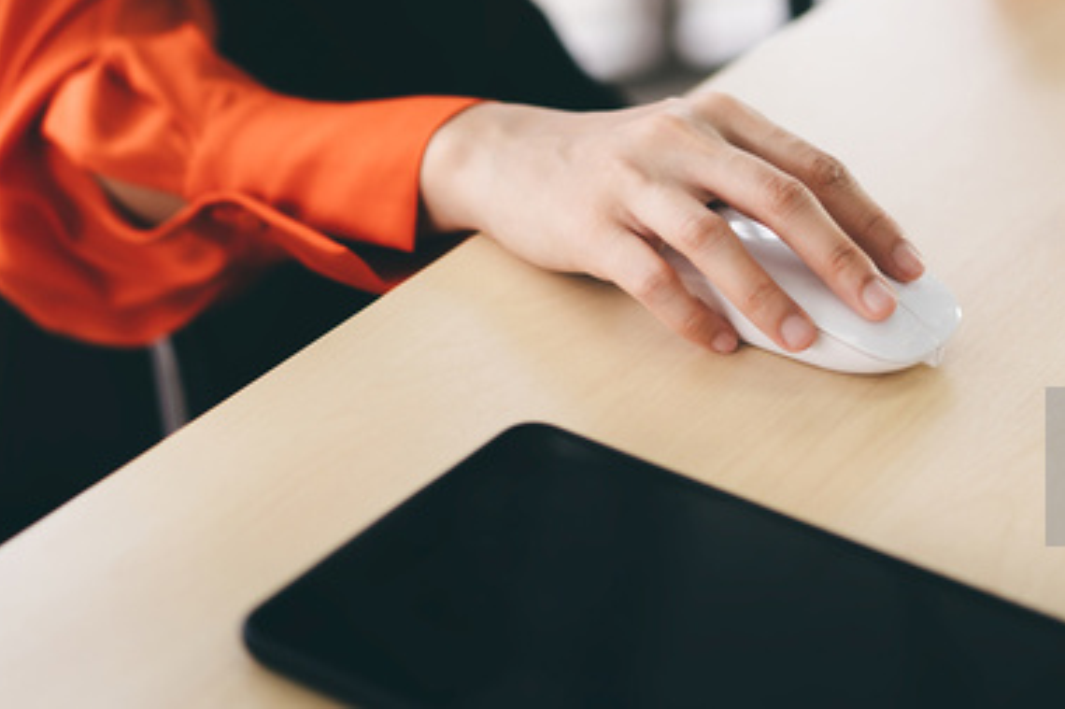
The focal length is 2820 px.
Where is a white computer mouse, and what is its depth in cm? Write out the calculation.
Pixel: (830, 315)
Edges: (671, 256), (943, 346)
Apparent size = sqrt((943 - 671)^2 + (346 - 256)^2) = 287 px
Physical size: about 9.5 cm
Distance from the camera = focal length * physical size / apparent size = 2820 * 9.5 / 287 = 93.3 cm
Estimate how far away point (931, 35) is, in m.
1.19
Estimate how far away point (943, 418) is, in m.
0.92
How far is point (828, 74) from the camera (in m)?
1.15
